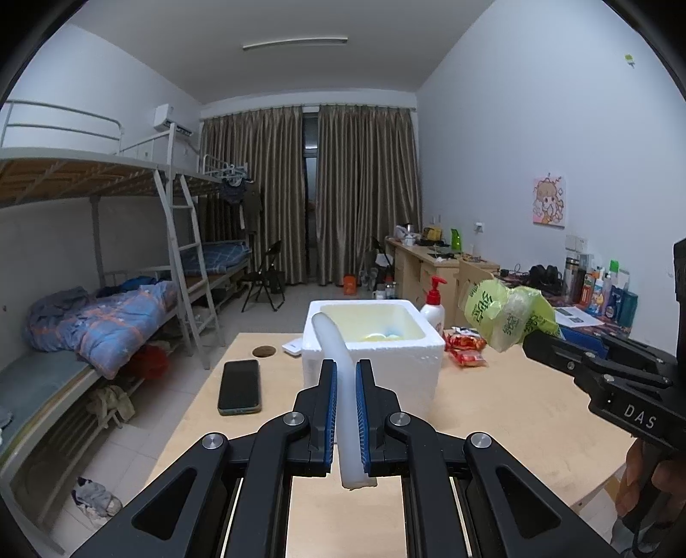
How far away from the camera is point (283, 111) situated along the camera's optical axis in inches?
123.20

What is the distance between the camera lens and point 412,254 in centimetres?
229.0

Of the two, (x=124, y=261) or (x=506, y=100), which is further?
(x=124, y=261)

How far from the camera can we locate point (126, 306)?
108.5 centimetres

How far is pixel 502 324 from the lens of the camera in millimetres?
137

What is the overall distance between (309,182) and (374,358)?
3.876m

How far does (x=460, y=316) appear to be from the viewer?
53.38 inches

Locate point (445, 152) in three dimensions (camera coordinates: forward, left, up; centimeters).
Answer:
(257.4, -117.0, 169.7)

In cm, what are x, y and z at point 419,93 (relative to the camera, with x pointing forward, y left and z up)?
(297.9, -112.4, 309.6)

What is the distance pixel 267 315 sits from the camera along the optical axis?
9.091ft

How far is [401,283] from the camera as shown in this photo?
2783 millimetres

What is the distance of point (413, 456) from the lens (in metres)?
0.062

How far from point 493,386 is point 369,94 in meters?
4.223

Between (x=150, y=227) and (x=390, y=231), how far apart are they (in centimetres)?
323.3

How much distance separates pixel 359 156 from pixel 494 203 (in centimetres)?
228.0

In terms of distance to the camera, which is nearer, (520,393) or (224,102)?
(520,393)

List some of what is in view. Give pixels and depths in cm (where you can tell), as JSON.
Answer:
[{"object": "tabletop", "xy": [300, 507], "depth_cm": 23.6}, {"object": "white foam strip", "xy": [341, 386]}]

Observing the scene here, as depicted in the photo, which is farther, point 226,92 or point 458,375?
point 226,92
